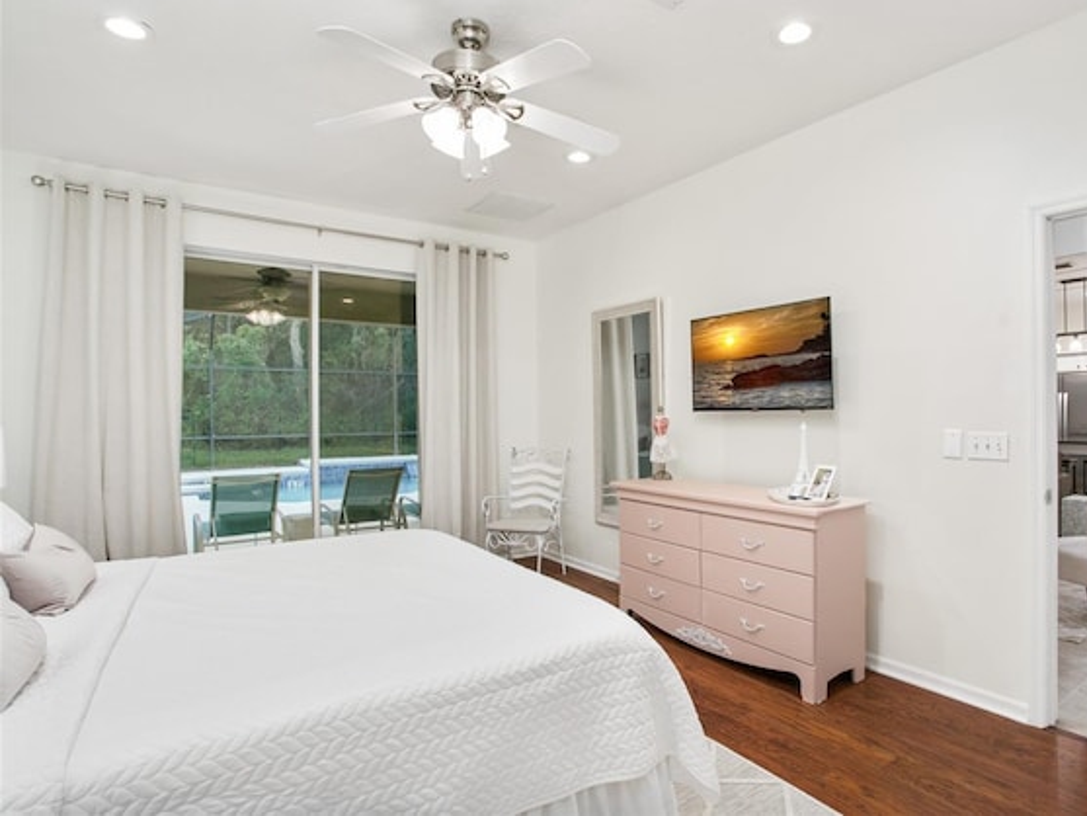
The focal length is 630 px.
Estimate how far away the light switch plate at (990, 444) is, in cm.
262.5
